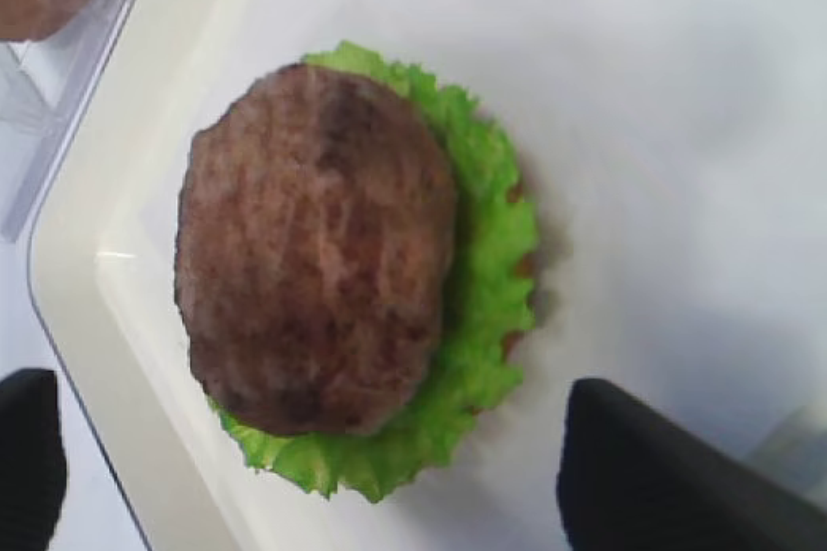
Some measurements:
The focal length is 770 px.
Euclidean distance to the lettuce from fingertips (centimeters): 5.7
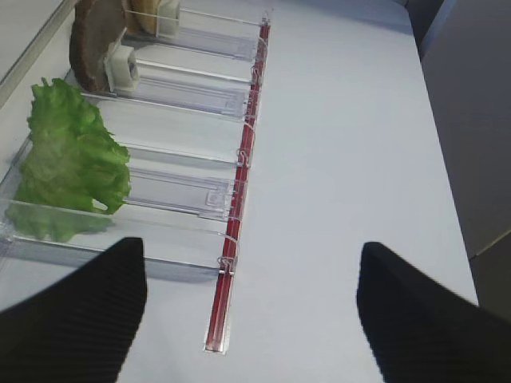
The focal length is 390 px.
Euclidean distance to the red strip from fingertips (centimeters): 17.9
